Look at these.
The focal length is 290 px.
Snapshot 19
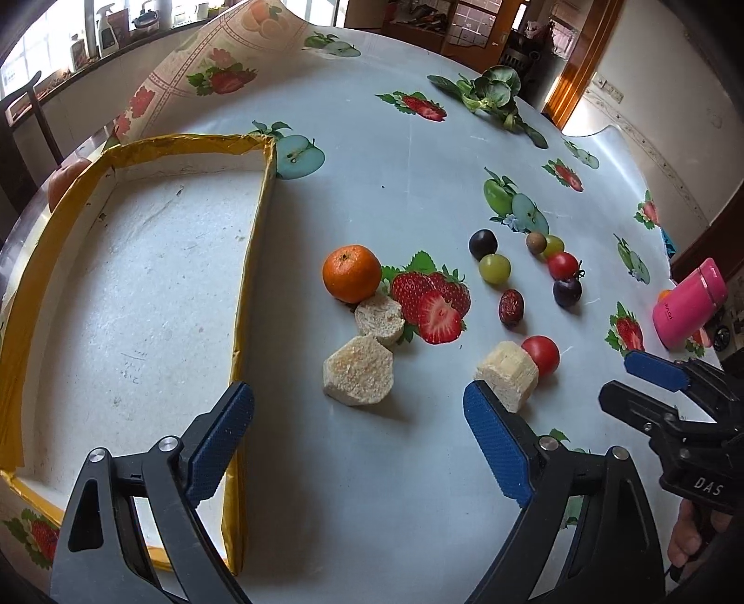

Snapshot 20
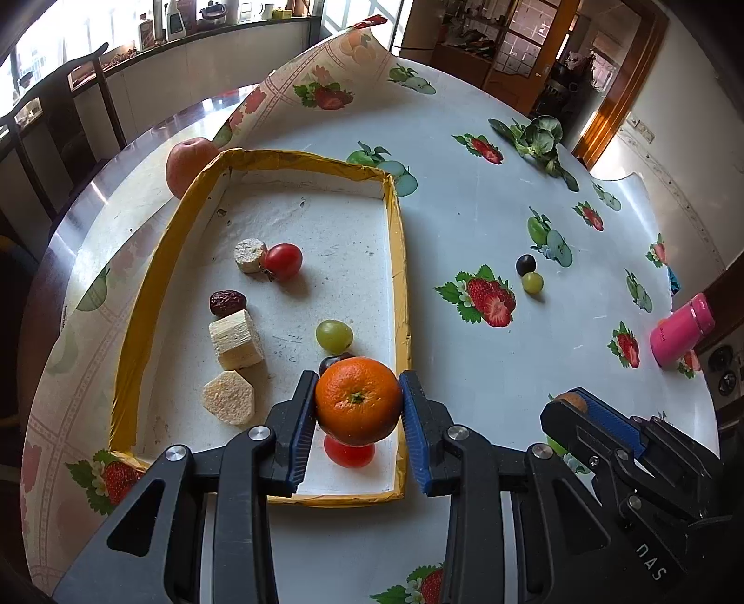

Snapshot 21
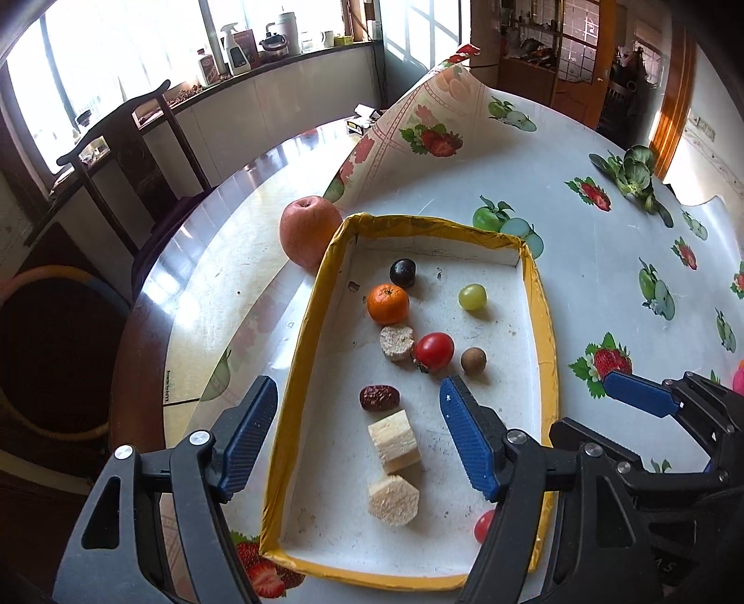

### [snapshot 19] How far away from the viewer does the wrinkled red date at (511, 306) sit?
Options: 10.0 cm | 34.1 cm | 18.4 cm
18.4 cm

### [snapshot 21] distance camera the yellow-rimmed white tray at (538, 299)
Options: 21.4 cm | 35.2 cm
21.4 cm

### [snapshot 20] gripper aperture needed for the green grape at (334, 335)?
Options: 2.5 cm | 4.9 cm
2.5 cm

